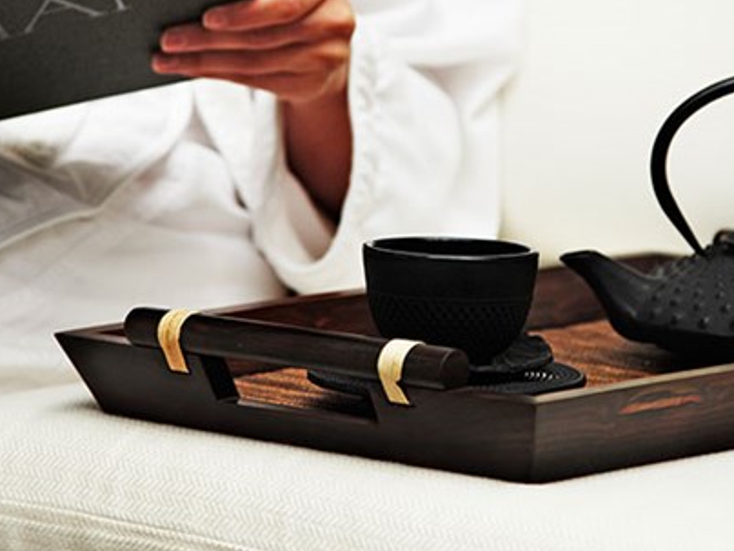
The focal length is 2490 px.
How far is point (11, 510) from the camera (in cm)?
116.6
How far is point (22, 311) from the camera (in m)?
1.379
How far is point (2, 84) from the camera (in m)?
1.298
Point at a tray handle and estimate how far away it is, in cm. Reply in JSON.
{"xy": [297, 348], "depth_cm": 111.2}
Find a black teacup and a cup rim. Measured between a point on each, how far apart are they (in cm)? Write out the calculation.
Black teacup: at (451, 291), depth ≈ 110.1 cm
Cup rim: at (449, 248), depth ≈ 114.9 cm
Offset in the image plane ≈ 1.8 cm
Depth offset = 114.9 − 110.1 = 4.8 cm
Straight-line distance = √(offset in the image plane² + depth offset²) = √(1.8² + 4.8²) = 5.1 cm
